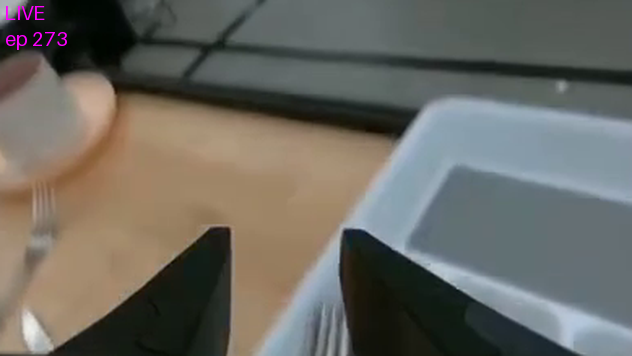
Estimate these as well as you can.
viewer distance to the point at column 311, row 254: 37 centimetres.
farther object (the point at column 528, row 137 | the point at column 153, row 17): The point at column 153, row 17.
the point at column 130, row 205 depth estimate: 46 centimetres.
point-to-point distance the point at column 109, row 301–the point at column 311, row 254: 16 centimetres.
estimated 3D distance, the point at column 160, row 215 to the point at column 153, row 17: 256 centimetres.
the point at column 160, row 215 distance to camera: 44 centimetres.
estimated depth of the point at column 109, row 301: 39 centimetres.
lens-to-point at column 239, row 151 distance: 47 centimetres.
